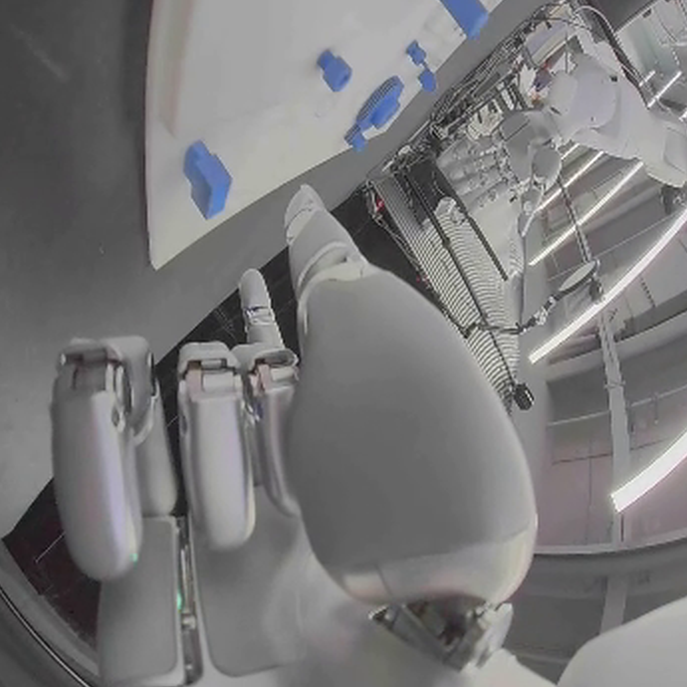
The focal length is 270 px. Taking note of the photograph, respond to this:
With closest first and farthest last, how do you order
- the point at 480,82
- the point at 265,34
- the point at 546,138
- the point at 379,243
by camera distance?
the point at 265,34, the point at 546,138, the point at 480,82, the point at 379,243

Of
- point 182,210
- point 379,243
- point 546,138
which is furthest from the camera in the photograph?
point 379,243

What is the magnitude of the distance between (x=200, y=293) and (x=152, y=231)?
20.9 cm

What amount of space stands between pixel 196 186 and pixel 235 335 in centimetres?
69.2

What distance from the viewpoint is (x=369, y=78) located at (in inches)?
7.23

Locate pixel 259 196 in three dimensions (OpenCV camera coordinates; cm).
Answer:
(-7.6, -10.7, 22.1)

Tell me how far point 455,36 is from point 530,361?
302.2 cm

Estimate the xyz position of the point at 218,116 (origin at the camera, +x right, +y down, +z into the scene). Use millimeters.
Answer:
(-50, -72, 84)

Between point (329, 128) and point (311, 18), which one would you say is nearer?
point (311, 18)

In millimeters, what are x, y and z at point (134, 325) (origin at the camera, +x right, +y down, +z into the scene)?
(-203, -10, 213)

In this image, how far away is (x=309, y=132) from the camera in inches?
7.63

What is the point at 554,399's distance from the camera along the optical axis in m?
2.75

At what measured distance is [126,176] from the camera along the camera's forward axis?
8.8cm

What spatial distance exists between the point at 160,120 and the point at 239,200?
126 millimetres

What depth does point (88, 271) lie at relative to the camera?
0.11 m

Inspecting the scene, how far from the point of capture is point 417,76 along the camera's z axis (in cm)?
25.9

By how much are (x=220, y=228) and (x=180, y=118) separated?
16.4 centimetres

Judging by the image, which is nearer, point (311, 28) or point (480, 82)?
point (311, 28)

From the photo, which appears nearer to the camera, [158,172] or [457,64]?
[158,172]

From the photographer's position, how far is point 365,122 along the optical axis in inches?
9.52

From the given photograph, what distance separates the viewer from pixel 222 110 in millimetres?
83

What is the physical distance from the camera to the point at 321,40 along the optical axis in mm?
89

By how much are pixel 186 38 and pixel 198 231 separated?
0.15 metres
